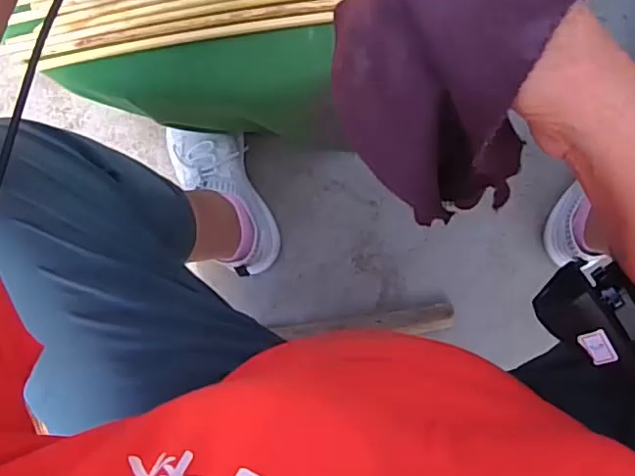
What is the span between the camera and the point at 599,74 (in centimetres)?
19.7

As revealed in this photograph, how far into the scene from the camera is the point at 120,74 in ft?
1.749

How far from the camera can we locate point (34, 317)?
1.135ft

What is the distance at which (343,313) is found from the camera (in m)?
0.762

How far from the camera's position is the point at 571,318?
0.265 metres

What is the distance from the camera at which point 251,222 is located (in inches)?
26.76

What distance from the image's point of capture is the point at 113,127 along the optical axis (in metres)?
0.769
